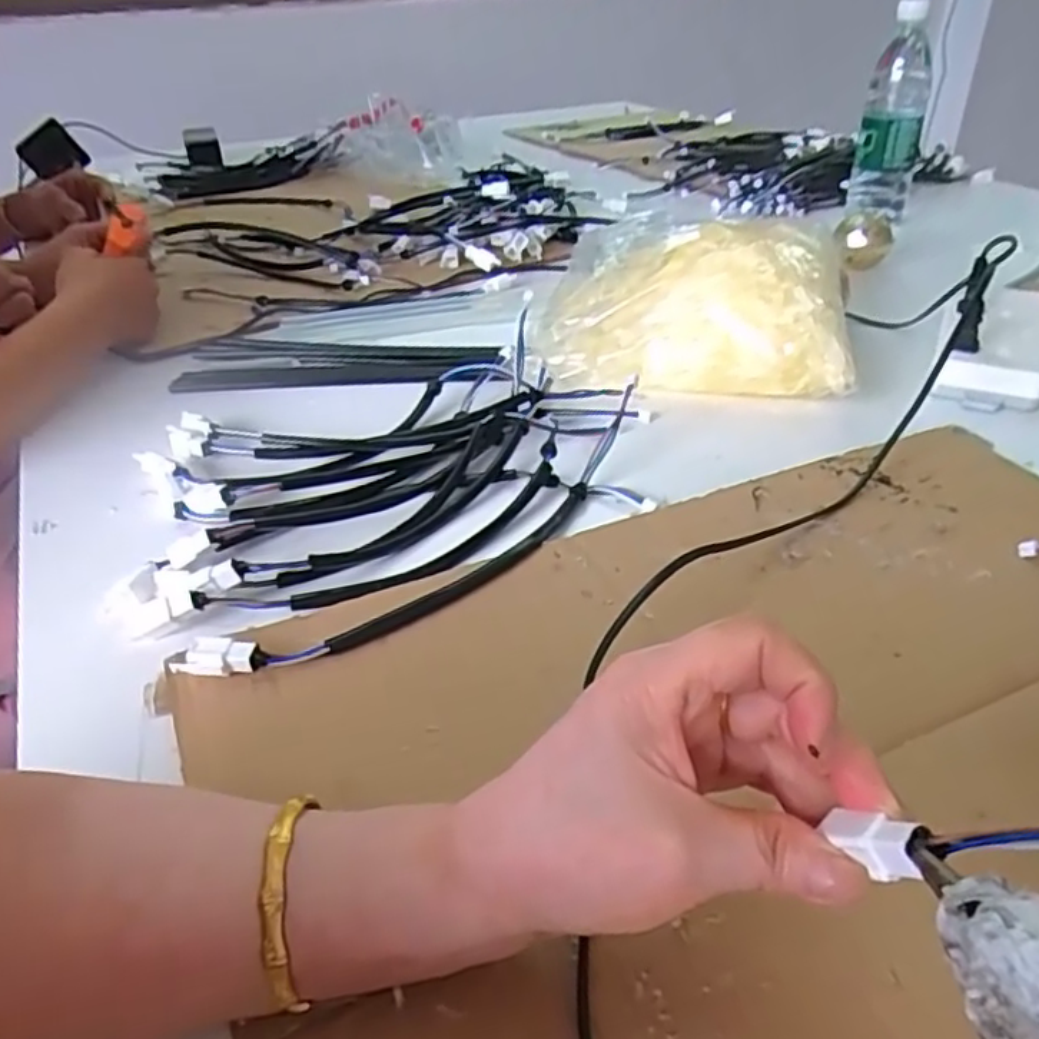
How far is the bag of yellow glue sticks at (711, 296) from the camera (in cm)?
65.0
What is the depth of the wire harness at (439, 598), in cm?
43.3
